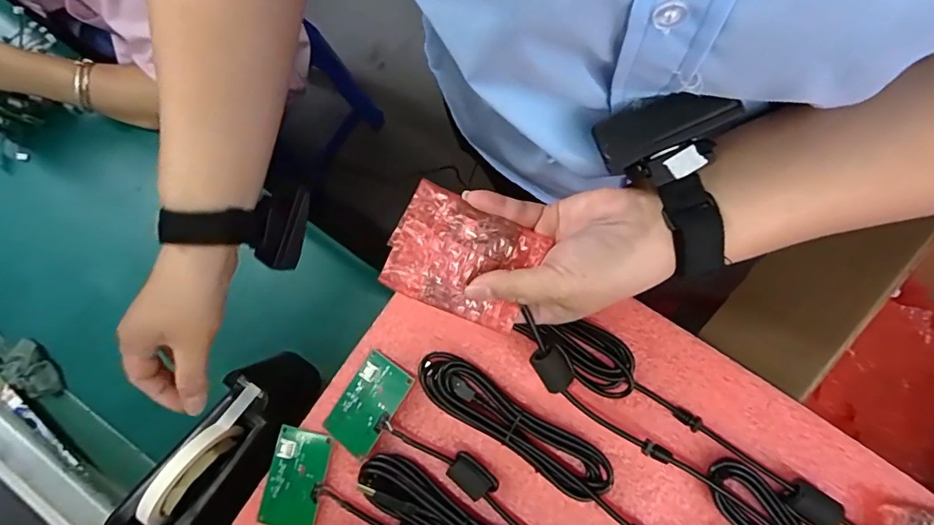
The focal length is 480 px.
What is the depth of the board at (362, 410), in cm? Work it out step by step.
Endpoints: (396, 363), (342, 445)
Actual span ~ 7.4 cm
Span in the image = sqrt((396 - 342)**2 + (445 - 363)**2) = 98 px
Depth = focal length * actual span / span in the image = 480 * 7.4 / 98 = 36.2 cm
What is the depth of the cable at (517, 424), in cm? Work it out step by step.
Endpoints: (421, 361), (608, 489)
Actual span ~ 16.4 cm
Span in the image = sqrt((608 - 421)**2 + (489 - 361)**2) = 227 px
Depth = focal length * actual span / span in the image = 480 * 16.4 / 227 = 34.7 cm
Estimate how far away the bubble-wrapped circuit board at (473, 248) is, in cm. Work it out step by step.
Endpoints: (389, 245), (519, 308)
Actual span ~ 9.2 cm
Span in the image = sqrt((519 - 389)**2 + (308 - 245)**2) = 144 px
Depth = focal length * actual span / span in the image = 480 * 9.2 / 144 = 30.7 cm
